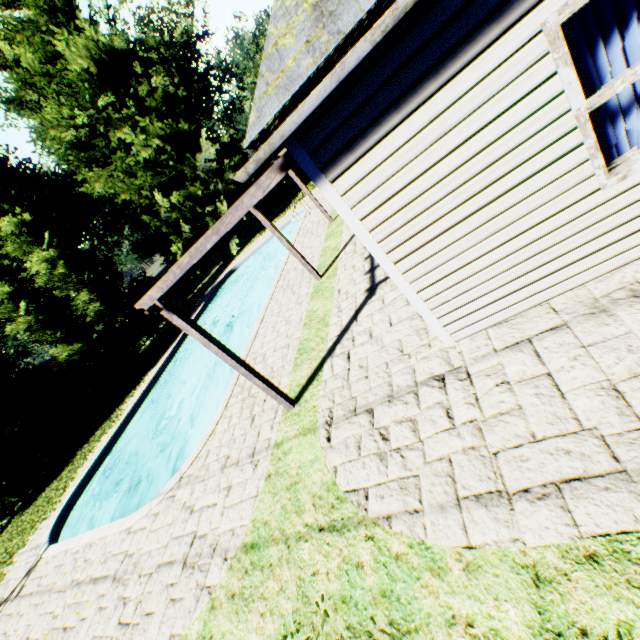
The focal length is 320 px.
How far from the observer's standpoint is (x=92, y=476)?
44.7 ft

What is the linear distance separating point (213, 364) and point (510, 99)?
65.6 feet

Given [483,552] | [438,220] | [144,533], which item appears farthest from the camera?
[144,533]

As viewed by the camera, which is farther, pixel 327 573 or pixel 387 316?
pixel 387 316

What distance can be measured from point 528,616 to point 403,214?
3461 millimetres

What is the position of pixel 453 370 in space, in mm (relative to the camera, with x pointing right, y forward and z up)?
(1713, 4105, -648)

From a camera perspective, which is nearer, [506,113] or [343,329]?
[506,113]

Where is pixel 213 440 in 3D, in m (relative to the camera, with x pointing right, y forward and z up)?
(-2.47, 7.43, -2.80)

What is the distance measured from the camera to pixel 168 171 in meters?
26.3

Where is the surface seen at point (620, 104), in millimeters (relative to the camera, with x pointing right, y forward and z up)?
(2744, 2922, 1968)

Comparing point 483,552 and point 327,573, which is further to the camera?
point 327,573

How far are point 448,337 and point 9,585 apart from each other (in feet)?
52.0

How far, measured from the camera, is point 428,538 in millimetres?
3002

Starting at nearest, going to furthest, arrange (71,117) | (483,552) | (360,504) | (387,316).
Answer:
(483,552)
(360,504)
(387,316)
(71,117)

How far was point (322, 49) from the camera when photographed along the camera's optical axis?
252cm

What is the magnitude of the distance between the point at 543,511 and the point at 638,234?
9.55 feet

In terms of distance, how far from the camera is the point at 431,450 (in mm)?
3574

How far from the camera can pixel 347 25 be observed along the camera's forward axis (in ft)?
7.88

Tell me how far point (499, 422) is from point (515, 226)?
80.5 inches

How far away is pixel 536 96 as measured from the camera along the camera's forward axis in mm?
2697

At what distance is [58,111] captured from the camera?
23.8 m

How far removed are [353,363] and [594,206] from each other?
12.5 ft

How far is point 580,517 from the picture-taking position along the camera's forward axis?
2.40 metres
